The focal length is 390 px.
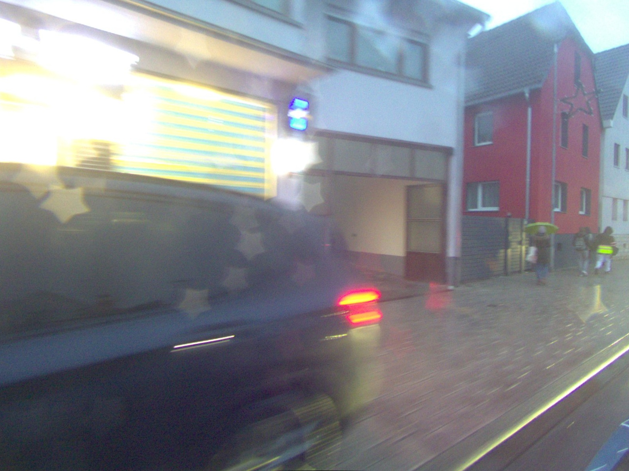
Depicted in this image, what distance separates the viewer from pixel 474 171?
636 inches

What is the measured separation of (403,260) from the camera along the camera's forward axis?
11.7 metres

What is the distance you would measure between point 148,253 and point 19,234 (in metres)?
0.41

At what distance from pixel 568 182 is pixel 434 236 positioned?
953 cm

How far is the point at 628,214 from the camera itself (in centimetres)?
2261

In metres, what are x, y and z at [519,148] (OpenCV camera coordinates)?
(7.76, -3.15, 14.59)

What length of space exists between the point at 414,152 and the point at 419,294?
11.1 feet

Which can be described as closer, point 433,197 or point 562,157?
point 433,197

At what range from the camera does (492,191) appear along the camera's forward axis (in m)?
16.1

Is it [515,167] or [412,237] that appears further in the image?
[515,167]

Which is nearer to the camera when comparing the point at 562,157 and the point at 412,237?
the point at 412,237

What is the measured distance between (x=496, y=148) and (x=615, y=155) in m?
10.2

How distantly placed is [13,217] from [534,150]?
1600 centimetres

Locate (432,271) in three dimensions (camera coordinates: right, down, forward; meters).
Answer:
(3.17, 0.93, 10.43)

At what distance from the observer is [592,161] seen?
1788 cm

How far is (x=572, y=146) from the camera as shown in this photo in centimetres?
1604

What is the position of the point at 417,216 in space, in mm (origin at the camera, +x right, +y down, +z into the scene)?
(2888, -521, 10873)

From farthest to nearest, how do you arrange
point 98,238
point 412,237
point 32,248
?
1. point 412,237
2. point 98,238
3. point 32,248

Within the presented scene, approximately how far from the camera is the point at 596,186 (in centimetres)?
1853

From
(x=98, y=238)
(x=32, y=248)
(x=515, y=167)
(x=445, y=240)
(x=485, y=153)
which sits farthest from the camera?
(x=485, y=153)

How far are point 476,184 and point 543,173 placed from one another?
9.85 ft

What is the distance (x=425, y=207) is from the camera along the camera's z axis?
10737 mm

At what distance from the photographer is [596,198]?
18.6 m
